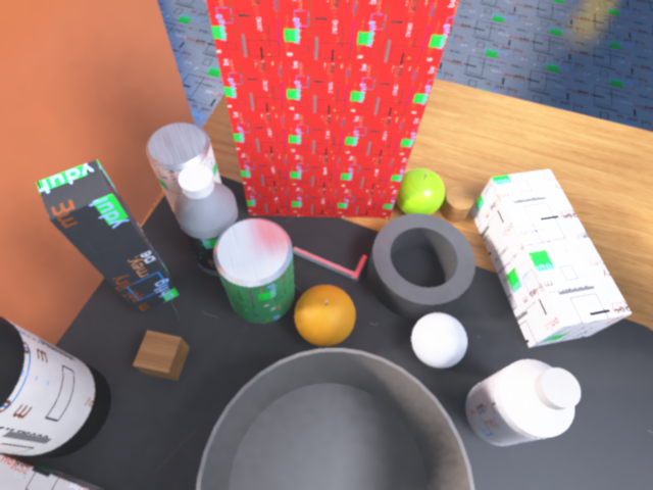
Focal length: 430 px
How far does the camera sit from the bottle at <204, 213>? 0.410m
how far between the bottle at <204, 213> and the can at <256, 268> 0.076m
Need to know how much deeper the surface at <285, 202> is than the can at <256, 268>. 0.133m
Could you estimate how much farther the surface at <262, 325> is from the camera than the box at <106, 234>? 0.129m
